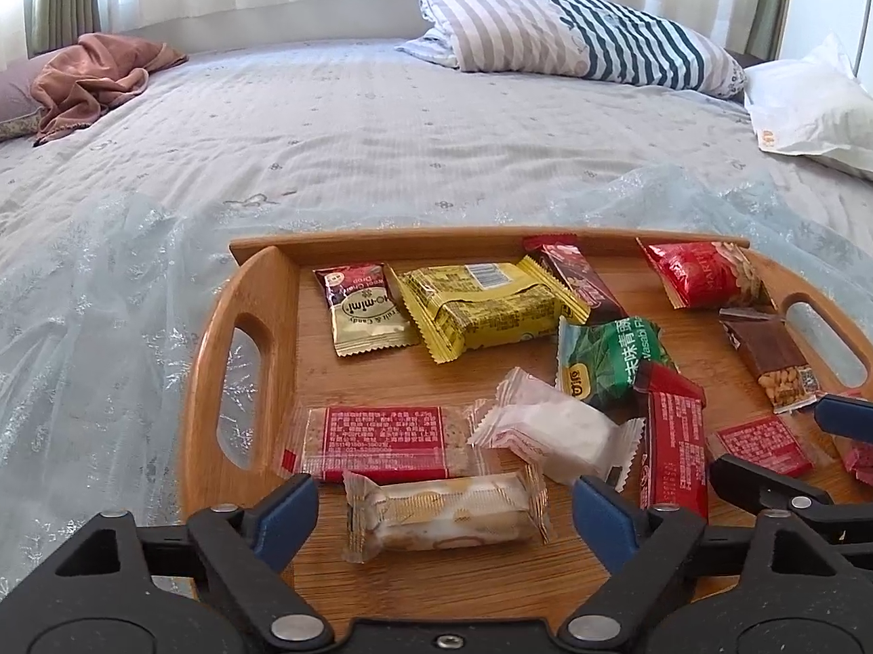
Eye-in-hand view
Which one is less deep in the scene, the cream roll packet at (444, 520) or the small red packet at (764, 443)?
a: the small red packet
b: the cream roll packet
b
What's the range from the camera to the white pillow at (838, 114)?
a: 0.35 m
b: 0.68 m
b
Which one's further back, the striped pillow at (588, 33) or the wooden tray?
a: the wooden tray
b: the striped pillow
b
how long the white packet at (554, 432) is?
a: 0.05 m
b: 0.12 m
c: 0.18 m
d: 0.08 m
a
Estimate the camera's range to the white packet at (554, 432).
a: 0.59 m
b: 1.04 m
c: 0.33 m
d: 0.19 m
d
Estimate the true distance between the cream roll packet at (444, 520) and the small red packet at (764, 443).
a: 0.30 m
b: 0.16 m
b
